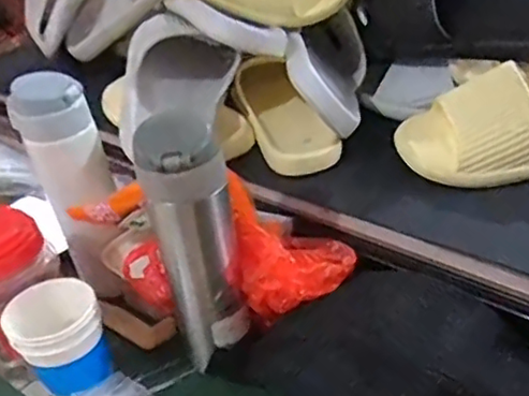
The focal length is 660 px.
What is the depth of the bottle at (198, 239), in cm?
52.8
